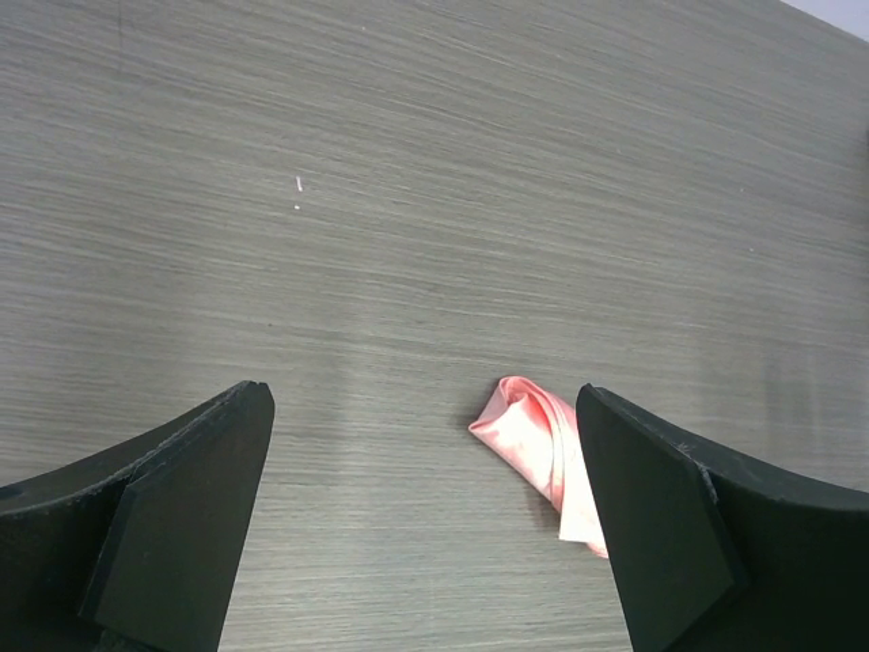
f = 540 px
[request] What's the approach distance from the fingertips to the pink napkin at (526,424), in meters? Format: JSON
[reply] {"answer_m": 0.102}
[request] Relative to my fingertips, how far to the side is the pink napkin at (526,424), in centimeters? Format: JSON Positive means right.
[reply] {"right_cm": 6.6}
